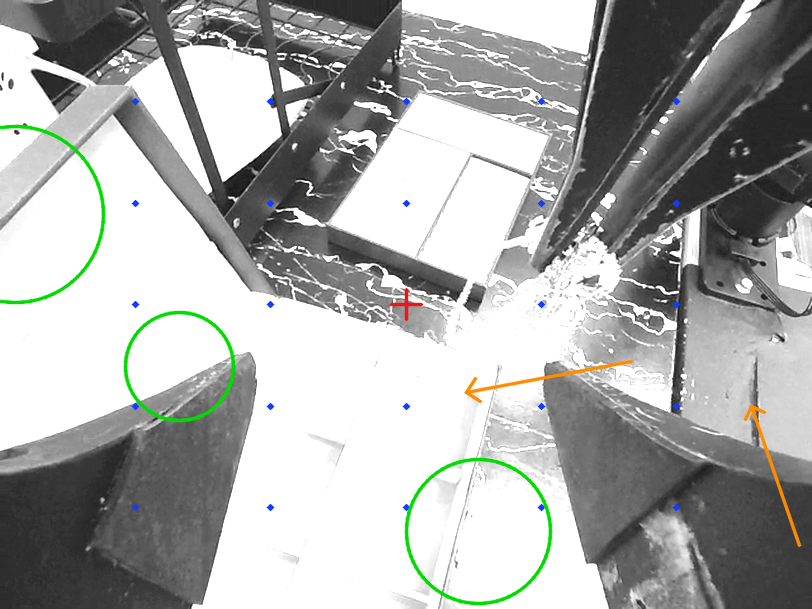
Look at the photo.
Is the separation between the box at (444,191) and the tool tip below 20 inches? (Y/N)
Y
